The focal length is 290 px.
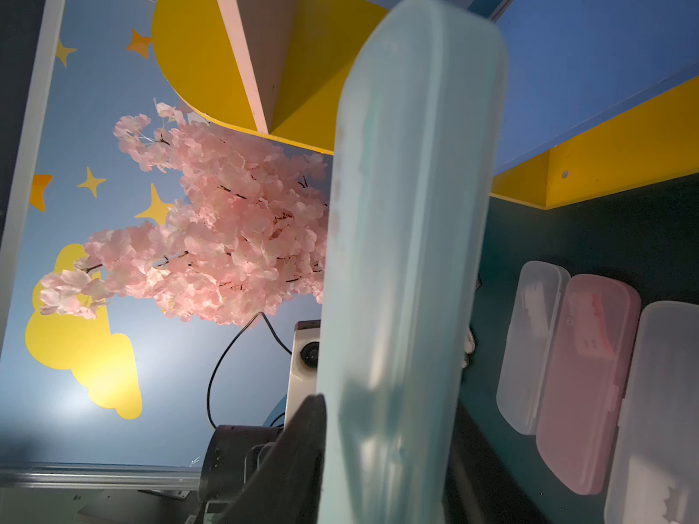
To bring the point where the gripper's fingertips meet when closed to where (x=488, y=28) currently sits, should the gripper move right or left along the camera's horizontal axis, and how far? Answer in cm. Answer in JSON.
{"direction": "right", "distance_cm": 2.1}

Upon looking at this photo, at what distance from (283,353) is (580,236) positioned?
0.68m

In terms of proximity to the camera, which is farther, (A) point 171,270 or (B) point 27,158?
(B) point 27,158

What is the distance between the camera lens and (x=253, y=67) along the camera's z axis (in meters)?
0.23

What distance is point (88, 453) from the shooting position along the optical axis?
755 mm

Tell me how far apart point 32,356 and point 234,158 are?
665mm

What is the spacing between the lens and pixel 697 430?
0.707 feet

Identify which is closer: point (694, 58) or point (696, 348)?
point (694, 58)

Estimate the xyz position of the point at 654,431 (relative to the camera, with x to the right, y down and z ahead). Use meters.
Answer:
(0.266, 0.137, 0.243)

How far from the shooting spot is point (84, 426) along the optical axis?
0.75 metres

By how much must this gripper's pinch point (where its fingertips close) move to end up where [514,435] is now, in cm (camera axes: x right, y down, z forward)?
(23.0, 18.6, 31.9)

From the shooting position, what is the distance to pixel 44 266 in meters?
0.70

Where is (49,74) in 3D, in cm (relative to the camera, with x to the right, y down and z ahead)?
(-63.1, -36.9, 65.0)

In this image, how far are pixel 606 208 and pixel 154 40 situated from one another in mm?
539

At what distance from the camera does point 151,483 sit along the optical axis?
0.76 m

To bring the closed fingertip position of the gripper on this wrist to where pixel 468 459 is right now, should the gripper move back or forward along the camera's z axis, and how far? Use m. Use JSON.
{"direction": "back", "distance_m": 0.033}

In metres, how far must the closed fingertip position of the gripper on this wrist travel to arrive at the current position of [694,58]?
0.25

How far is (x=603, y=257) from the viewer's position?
0.32 meters

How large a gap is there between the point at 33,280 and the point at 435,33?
950 millimetres

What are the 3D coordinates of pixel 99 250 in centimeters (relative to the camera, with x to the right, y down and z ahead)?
(-32.3, -1.6, 40.9)

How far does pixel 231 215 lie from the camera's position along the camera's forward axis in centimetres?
46.4

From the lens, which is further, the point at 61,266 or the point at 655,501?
the point at 61,266

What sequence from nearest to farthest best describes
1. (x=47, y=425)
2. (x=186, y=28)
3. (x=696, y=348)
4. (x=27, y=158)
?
(x=696, y=348) < (x=186, y=28) < (x=27, y=158) < (x=47, y=425)

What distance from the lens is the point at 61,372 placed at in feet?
2.38

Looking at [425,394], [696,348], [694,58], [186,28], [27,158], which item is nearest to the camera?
[425,394]

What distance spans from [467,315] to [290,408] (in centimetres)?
19.8

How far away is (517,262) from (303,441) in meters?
0.48
